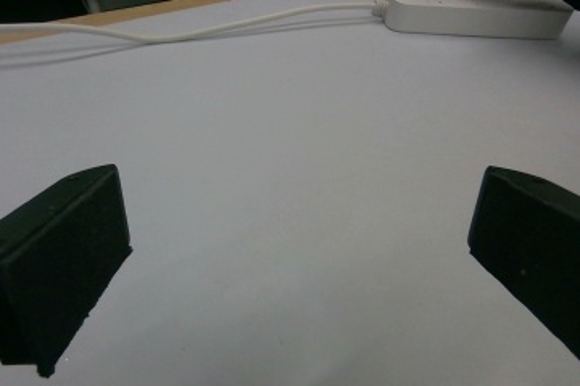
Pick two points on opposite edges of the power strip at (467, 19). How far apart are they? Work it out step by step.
Actual size ≈ 20.3 cm
Edges: (384, 19), (567, 19)
Size in pixels = 567 - 384 = 183 px
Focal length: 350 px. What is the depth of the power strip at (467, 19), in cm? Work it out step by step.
Depth = focal length * actual size / size in pixels = 350 * 20.3 / 183 = 38.8 cm
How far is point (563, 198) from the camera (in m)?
0.071
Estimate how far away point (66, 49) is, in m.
0.354
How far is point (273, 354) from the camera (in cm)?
15.6
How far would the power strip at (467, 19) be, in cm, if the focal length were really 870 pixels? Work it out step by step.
Depth = focal length * actual size / size in pixels = 870 * 20.3 / 183 = 96.5 cm
